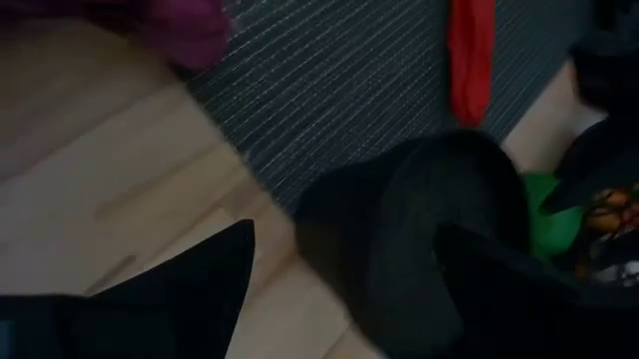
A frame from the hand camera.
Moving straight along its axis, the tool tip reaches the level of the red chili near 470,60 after 0.195 m.
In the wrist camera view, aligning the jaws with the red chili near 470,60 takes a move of 0.115 m to the right and 0.060 m up.
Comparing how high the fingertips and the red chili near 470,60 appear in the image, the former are lower.
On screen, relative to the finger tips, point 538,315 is lower.
